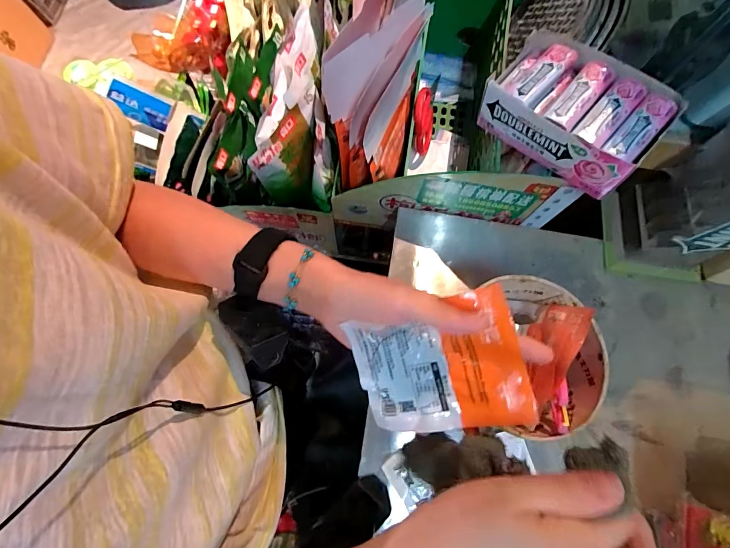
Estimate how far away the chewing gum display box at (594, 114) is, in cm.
39.6
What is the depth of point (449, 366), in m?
0.260
